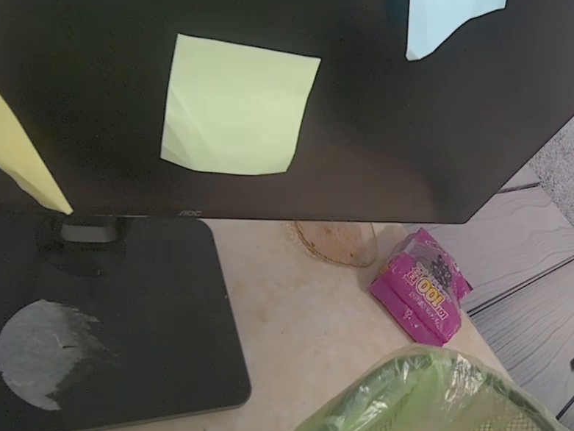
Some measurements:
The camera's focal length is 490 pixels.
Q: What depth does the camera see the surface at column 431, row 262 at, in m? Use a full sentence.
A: The depth of the surface at column 431, row 262 is 0.663 metres.
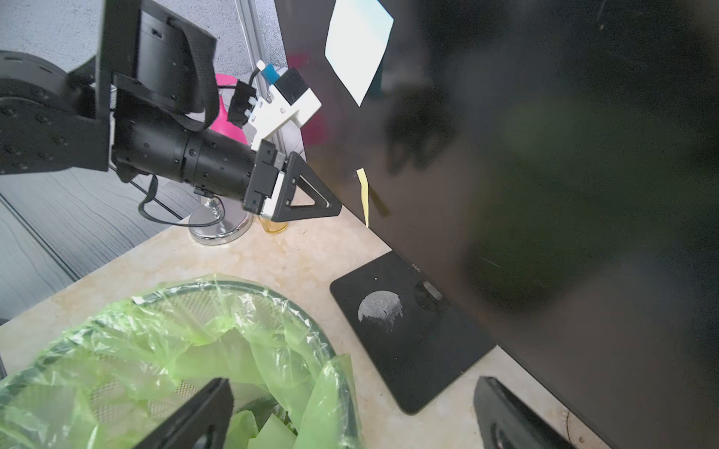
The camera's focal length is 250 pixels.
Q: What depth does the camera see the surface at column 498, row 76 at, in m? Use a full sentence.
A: The depth of the surface at column 498, row 76 is 0.160 metres.
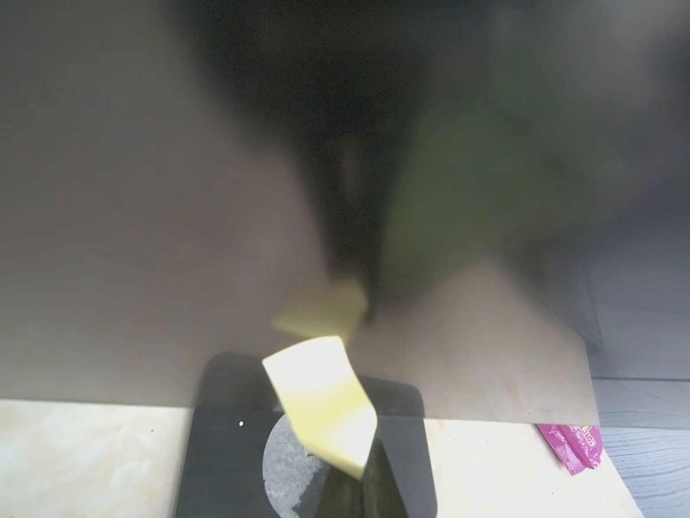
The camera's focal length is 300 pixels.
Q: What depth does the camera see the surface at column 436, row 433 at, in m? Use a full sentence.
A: The depth of the surface at column 436, row 433 is 0.363 metres.
